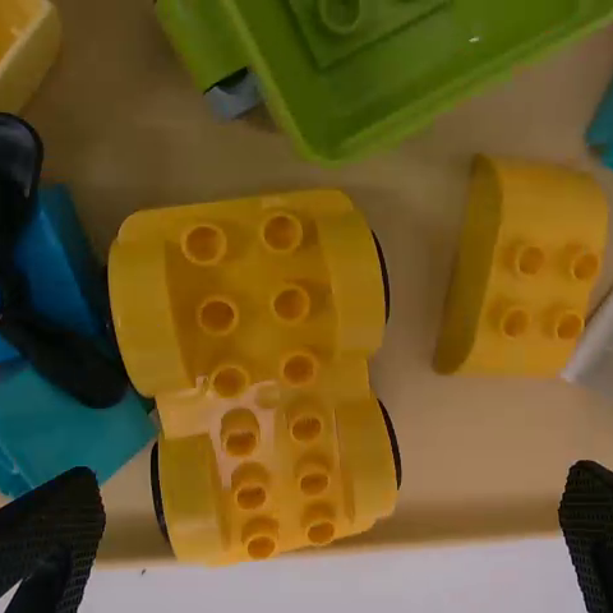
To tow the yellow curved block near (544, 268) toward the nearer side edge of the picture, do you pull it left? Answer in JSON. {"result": "no"}
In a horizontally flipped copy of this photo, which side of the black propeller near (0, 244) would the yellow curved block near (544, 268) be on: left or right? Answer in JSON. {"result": "left"}
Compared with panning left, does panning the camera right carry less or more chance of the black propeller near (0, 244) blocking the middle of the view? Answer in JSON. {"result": "less"}
